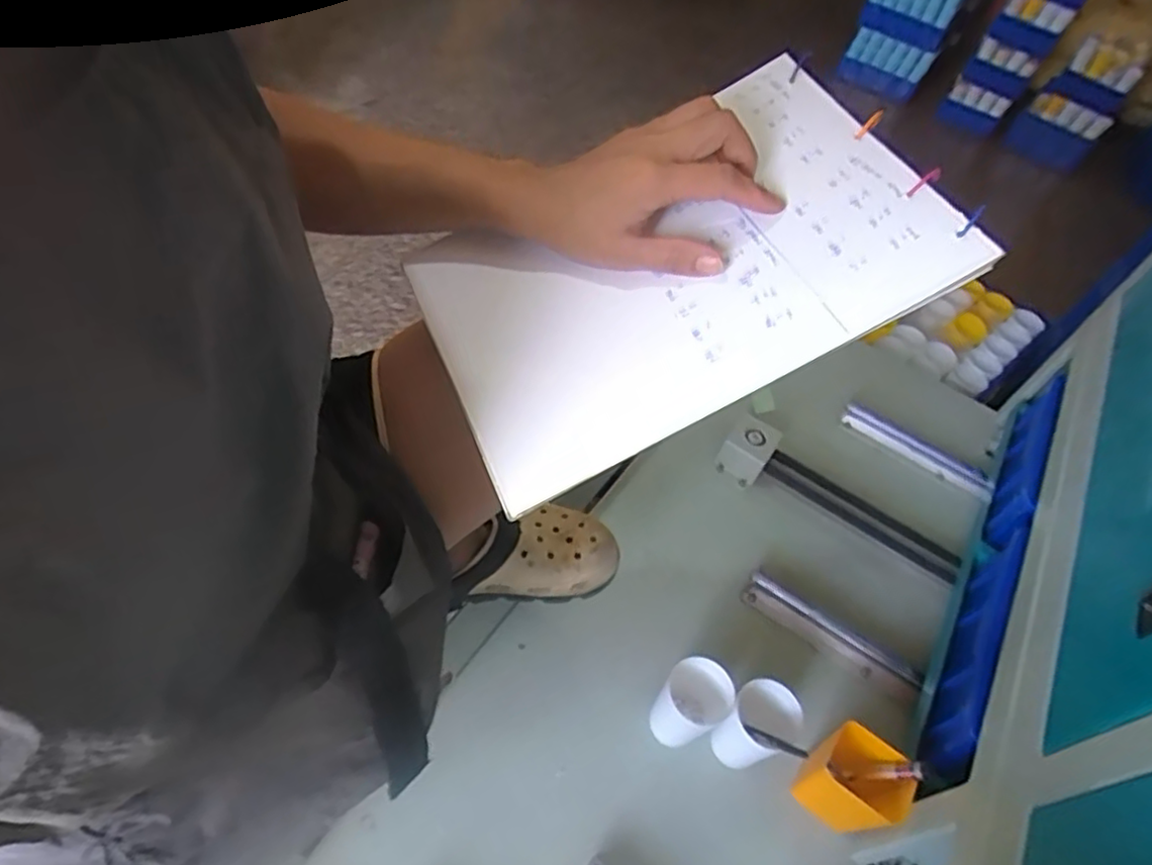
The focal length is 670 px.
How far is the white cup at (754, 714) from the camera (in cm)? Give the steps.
Edges: (712, 731), (801, 731)
Real size ≈ 8.9 cm
Size in the image = 801 − 712 = 89 px
Depth = focal length × real size ÷ size in the image = 670 × 8.9 ÷ 89 = 67.0 cm
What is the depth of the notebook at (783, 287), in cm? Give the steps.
Edges: (492, 486), (983, 229)
Real size ≈ 32.3 cm
Size in the image = √((983 − 492)² + (486 − 229)²) = 554 px
Depth = focal length × real size ÷ size in the image = 670 × 32.3 ÷ 554 = 39.1 cm
